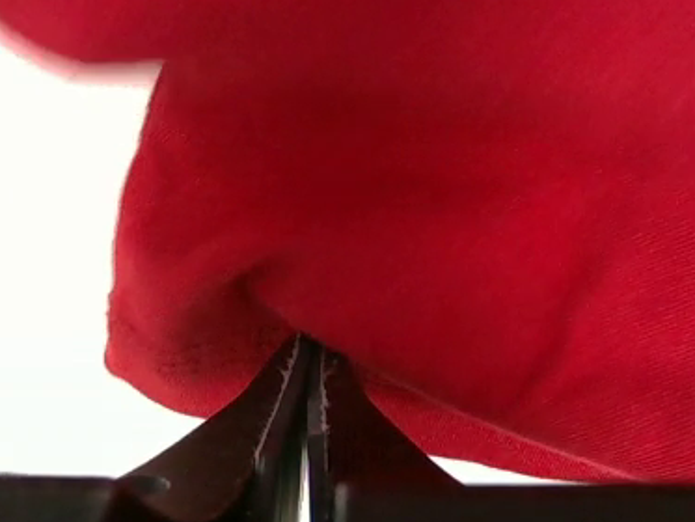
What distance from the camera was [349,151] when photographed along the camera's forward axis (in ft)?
0.388

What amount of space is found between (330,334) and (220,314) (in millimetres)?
23

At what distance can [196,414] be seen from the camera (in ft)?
0.512

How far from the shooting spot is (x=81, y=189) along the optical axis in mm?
137

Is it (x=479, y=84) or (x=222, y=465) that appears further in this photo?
(x=479, y=84)

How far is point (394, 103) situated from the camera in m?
0.111

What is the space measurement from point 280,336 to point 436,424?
0.036m

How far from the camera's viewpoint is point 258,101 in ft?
0.382

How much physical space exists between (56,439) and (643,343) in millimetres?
142

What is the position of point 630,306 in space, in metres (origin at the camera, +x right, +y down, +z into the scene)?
(0.046, 0.007, 0.119)

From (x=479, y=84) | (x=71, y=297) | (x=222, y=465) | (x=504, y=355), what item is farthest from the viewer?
(x=71, y=297)

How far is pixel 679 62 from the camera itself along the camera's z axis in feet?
0.325

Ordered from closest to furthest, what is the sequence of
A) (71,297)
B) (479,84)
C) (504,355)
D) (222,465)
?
(222,465)
(479,84)
(504,355)
(71,297)

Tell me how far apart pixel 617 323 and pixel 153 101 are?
0.281 ft

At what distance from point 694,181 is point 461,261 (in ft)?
0.123

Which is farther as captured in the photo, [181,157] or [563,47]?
[181,157]

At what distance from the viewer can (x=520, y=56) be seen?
101 millimetres

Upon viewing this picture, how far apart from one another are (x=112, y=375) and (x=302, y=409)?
0.247ft

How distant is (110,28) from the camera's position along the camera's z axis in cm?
11.2

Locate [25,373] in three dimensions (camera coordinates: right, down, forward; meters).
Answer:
(-0.077, 0.027, 0.172)

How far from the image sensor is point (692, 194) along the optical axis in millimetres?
110

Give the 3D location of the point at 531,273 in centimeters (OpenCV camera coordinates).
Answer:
(3.1, 0.2, 12.1)
